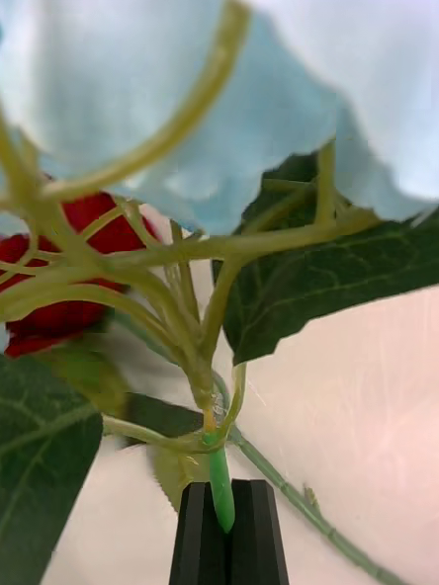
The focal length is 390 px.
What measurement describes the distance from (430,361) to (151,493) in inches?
6.08

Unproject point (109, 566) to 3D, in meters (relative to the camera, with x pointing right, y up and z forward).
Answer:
(-0.057, -0.143, 0.198)

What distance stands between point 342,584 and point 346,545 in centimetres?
2.0

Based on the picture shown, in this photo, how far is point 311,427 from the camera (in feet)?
0.63

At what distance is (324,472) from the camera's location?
19.1 cm

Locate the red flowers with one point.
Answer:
(47, 318)

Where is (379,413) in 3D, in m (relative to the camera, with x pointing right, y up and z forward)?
(0.079, -0.060, 0.189)

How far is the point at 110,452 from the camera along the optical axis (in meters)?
0.20

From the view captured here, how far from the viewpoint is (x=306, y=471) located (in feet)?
0.63

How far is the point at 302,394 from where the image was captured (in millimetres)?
191

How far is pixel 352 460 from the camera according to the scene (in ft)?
0.62

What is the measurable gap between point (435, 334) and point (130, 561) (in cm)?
19.3

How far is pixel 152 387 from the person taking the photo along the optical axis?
0.19 meters

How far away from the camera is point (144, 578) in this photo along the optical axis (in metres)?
0.20

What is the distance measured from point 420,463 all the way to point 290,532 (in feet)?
0.24
